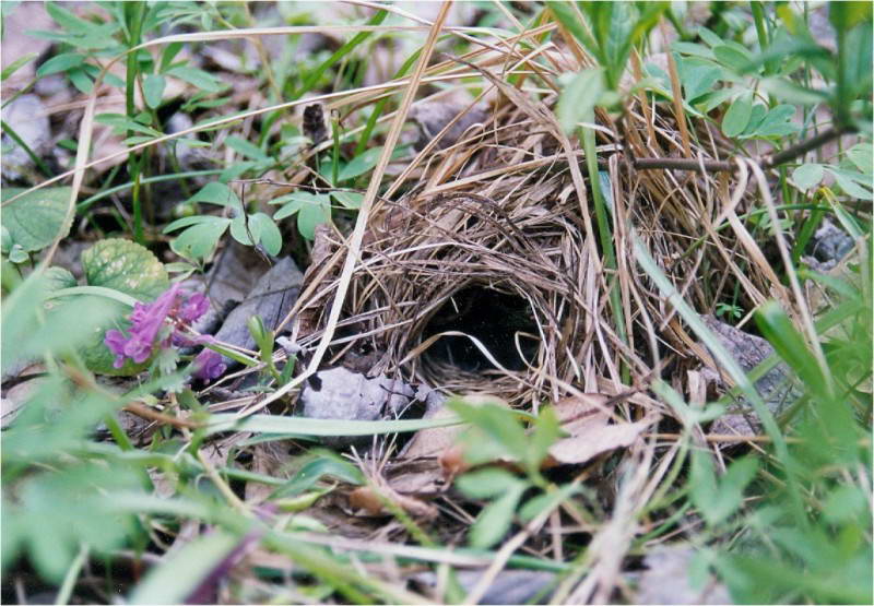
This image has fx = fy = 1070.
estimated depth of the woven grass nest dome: 0.419 metres
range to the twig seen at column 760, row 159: 0.357 metres
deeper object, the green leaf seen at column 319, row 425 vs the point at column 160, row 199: the point at column 160, row 199
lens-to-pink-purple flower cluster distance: 0.370 metres
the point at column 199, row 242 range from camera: 0.407 metres
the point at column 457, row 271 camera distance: 0.425 metres
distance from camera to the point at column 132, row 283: 0.417 metres
